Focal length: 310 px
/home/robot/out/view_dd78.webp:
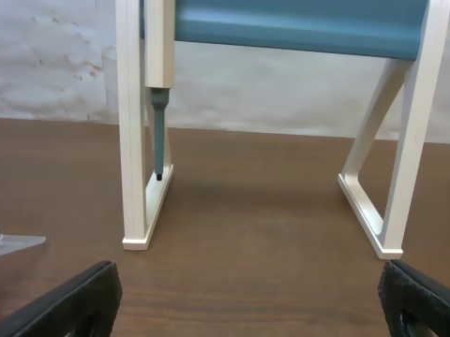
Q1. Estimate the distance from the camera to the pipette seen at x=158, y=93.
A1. Estimated at 0.273 m.

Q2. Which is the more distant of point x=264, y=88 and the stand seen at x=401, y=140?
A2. Point x=264, y=88 sits farther back.

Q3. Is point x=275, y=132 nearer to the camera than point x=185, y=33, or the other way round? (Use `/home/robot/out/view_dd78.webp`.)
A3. Point x=185, y=33, I think.

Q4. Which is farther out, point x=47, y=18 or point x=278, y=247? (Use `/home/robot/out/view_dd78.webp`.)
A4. That's point x=47, y=18.

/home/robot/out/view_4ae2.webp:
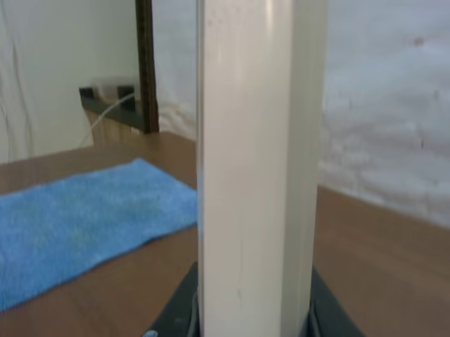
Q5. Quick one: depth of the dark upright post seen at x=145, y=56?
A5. The dark upright post seen at x=145, y=56 sits about 0.931 m away.

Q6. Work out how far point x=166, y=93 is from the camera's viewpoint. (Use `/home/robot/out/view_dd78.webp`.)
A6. Roughly 0.274 m from the viewpoint.

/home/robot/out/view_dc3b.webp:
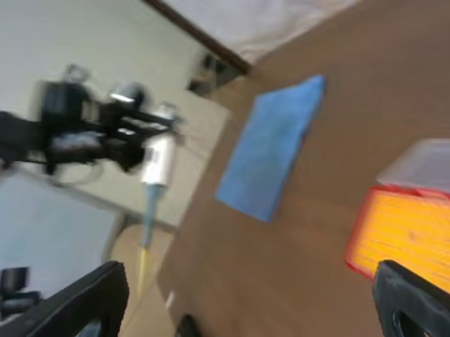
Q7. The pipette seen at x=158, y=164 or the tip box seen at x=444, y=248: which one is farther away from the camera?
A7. The pipette.

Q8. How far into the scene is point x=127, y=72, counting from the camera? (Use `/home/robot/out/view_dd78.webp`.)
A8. Approximately 0.289 m.

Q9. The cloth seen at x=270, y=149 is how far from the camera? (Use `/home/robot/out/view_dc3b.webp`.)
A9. 0.661 m from the camera.

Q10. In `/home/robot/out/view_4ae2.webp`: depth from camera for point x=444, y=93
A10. About 0.376 m from the camera.

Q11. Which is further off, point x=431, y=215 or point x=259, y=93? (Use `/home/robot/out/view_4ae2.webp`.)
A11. Point x=431, y=215 is further.

